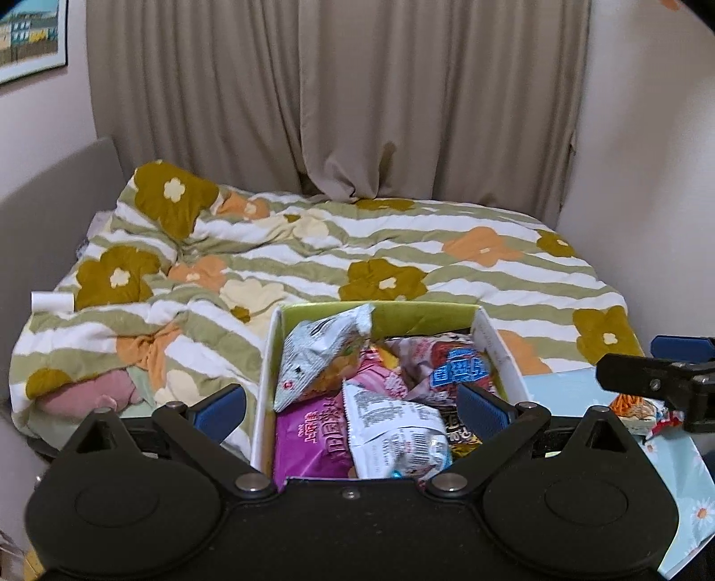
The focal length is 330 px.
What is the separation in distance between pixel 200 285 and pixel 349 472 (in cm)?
74.6

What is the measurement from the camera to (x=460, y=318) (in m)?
0.407

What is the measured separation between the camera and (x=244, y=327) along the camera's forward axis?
745 millimetres

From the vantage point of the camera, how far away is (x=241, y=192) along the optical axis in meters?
1.241

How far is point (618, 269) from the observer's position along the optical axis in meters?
1.001

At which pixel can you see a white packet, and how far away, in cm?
(393,429), 25.9 cm

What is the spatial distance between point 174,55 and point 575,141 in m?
1.811

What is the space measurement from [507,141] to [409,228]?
67.1cm

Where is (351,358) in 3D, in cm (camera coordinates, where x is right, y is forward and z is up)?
(-0.2, 31.2, -4.8)

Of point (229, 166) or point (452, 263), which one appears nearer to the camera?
point (452, 263)

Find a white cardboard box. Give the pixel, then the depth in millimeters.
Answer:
[495,347], 361 millimeters

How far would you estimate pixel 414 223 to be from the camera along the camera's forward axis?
1.146 m

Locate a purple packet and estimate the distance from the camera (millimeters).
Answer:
[313, 443], 283 millimeters

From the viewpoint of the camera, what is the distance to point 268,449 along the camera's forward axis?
0.265m

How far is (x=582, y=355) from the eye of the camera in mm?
735

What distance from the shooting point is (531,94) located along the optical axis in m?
1.083

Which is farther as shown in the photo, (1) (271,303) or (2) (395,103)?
(2) (395,103)

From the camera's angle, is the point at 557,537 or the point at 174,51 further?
the point at 174,51

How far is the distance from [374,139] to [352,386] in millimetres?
1171

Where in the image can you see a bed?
[402,250]

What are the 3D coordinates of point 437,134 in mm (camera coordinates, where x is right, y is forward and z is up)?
(346, 1232, 720)

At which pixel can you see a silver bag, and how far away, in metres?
[322,353], 0.298 metres
